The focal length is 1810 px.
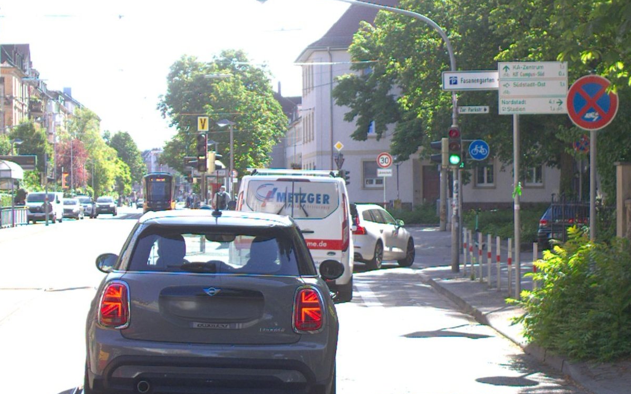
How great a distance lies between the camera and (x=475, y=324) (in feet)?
78.2

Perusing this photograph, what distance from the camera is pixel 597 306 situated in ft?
59.2

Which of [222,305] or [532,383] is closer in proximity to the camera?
[222,305]

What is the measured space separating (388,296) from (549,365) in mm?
12235

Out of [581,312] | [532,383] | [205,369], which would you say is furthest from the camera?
[581,312]

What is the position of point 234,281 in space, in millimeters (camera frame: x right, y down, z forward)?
(-523, 539, 11630)

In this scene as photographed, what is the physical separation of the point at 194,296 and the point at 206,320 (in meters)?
0.17

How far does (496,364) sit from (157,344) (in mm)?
6792

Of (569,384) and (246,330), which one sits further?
(569,384)

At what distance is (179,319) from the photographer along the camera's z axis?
1125 cm

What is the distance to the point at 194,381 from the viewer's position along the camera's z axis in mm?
11476

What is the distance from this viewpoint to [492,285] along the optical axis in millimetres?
31106

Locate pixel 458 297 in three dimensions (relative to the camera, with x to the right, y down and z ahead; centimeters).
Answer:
(240, 167, 3041)

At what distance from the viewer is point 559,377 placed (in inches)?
661

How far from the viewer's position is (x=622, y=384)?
16141mm

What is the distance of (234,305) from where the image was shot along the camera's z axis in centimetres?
1158

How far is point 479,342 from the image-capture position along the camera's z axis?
68.1 feet

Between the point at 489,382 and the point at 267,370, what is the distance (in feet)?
16.1

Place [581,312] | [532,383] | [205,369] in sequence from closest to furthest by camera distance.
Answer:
[205,369] < [532,383] < [581,312]

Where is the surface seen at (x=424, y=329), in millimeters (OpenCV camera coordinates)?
(1382, 1664, 22864)

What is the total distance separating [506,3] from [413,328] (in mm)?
34115

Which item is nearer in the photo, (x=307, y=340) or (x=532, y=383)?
(x=307, y=340)

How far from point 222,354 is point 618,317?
687cm
